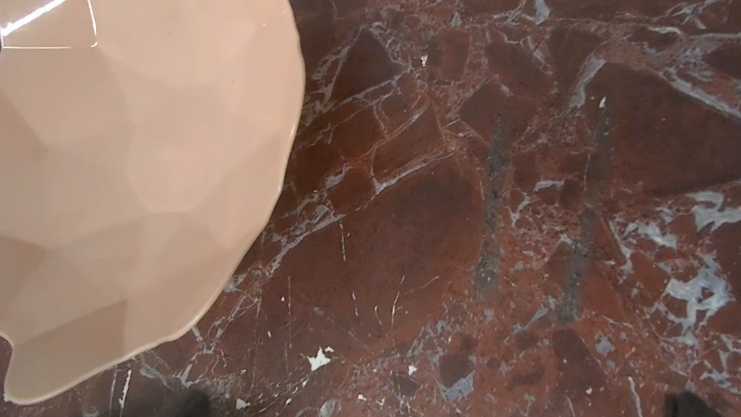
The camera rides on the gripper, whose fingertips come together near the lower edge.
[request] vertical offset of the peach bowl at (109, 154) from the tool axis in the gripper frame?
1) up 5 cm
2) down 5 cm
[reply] 2) down 5 cm
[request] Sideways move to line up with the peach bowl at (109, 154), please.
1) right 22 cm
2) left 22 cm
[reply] 2) left 22 cm
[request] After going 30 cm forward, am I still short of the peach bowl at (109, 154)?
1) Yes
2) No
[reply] 2) No
